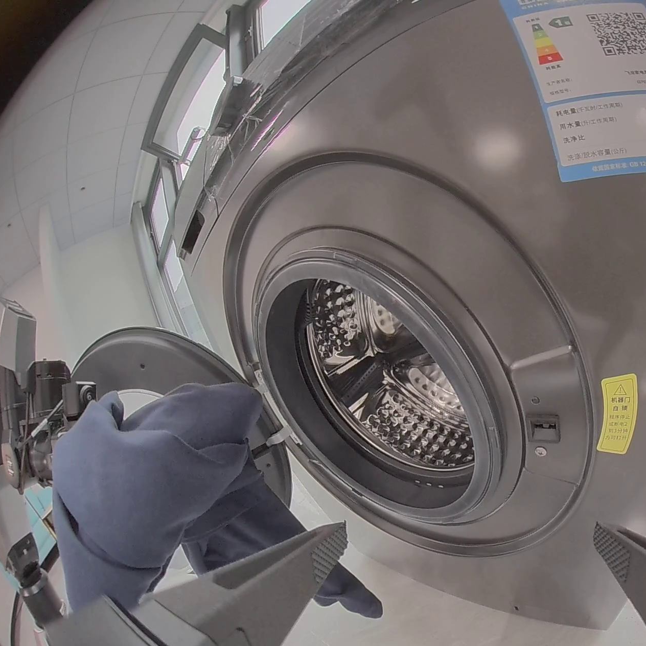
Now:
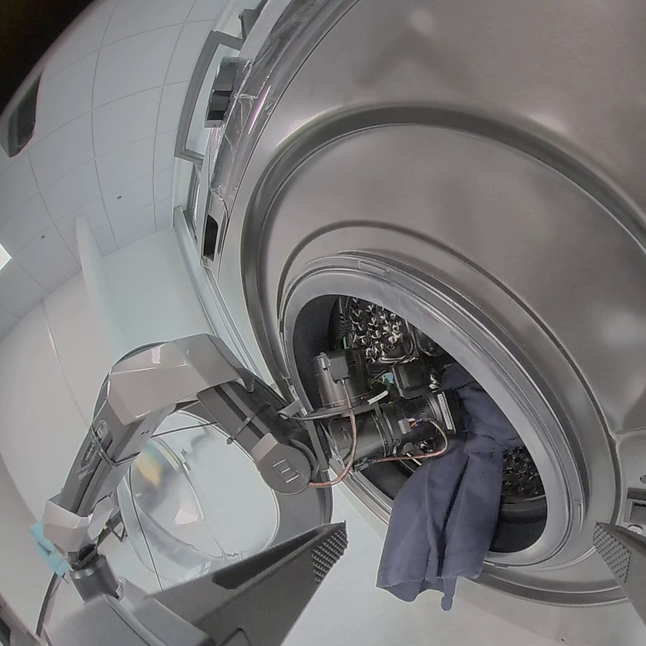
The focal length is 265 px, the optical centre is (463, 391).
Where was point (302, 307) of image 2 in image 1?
[281, 290]
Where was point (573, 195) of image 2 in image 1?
[468, 215]
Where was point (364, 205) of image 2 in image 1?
[341, 215]
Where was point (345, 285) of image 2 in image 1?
[321, 271]
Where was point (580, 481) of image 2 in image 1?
[493, 410]
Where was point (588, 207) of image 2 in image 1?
[476, 221]
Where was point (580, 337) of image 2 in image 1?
[479, 300]
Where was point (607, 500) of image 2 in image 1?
[516, 426]
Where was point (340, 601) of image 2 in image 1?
hidden
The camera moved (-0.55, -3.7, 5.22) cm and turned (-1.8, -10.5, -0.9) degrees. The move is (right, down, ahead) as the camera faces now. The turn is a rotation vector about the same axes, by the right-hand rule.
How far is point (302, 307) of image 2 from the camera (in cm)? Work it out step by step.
In image 1: (281, 290)
Lens distortion: too large to triangulate
Depth by eye ~ 17.7 cm
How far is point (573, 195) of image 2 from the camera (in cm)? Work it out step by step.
In image 1: (468, 215)
Lens distortion: too large to triangulate
Depth by eye ~ 6.0 cm
